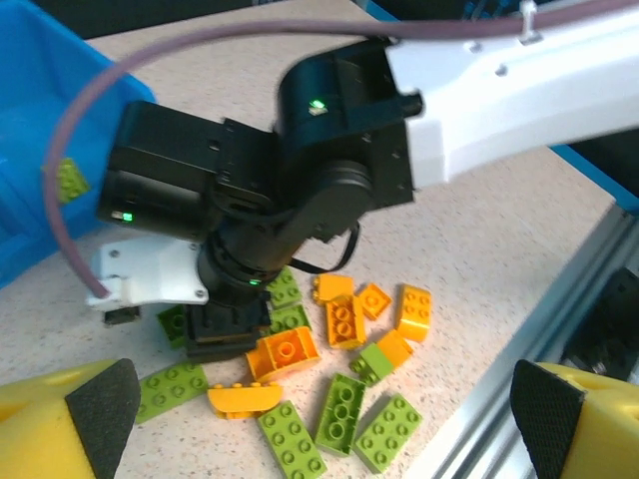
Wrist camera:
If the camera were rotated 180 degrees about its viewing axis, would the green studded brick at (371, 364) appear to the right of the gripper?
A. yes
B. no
B
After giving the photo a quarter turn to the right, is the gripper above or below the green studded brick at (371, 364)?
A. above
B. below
A
